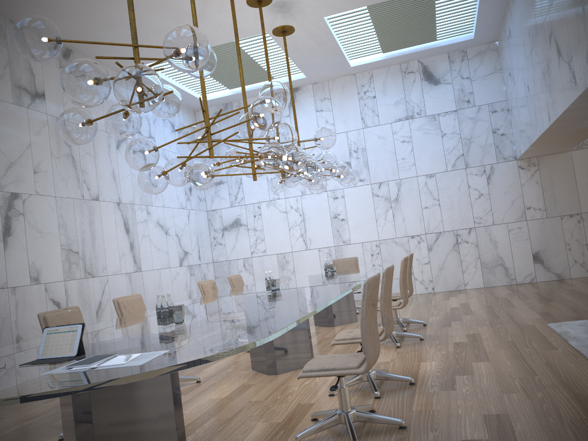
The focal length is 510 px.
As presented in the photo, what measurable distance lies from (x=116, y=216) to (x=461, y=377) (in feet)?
21.6

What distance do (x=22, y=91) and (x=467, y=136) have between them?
324 inches

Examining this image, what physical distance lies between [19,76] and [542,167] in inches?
371

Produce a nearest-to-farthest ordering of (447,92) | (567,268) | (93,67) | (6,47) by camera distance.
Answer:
1. (93,67)
2. (6,47)
3. (567,268)
4. (447,92)

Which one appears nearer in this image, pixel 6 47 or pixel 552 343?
pixel 552 343

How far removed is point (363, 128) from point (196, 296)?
5238 mm

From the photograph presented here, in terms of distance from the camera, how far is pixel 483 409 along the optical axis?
11.2ft

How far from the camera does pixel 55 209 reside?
24.6 ft

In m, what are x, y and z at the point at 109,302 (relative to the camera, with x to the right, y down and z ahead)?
(-3.02, 1.34, 8.36)

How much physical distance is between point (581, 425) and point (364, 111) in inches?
358

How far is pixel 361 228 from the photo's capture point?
11.2 meters

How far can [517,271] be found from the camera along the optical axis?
10.3 m

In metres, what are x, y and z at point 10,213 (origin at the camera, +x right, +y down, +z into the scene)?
(-3.73, -0.09, 6.68)

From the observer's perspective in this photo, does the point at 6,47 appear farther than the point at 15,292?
Yes

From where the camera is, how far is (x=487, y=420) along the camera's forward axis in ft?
10.5

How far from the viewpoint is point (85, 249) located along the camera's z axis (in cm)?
799

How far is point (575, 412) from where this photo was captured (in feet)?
10.4

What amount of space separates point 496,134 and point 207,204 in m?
6.68

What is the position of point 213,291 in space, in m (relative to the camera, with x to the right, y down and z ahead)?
(-1.13, 1.00, 7.16)

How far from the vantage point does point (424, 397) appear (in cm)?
383

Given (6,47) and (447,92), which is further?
(447,92)

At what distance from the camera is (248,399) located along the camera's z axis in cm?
443

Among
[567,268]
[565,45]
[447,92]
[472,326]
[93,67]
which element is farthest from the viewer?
[447,92]
